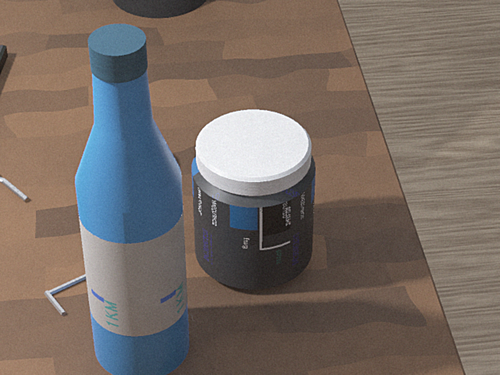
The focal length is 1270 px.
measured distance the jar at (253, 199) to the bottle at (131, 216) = 115 mm.
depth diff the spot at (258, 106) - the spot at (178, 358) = 212 mm.
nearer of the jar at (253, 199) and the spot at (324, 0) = The jar at (253, 199).
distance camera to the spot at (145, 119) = 682 mm.
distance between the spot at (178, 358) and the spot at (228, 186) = 111 mm.
